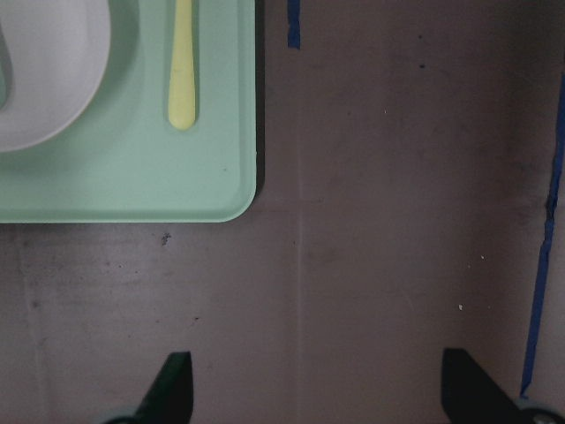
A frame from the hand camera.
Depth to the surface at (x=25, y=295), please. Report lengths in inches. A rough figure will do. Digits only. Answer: 15
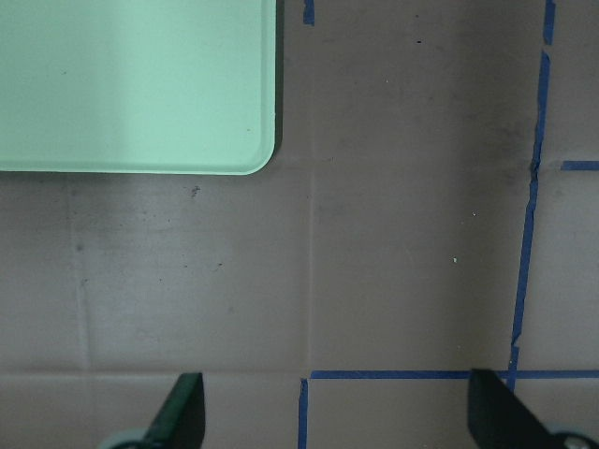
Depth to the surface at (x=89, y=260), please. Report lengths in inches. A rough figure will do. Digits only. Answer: 18
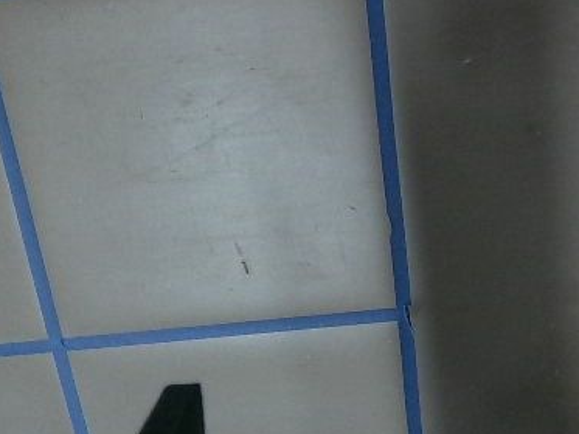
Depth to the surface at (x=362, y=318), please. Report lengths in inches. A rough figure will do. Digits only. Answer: 19
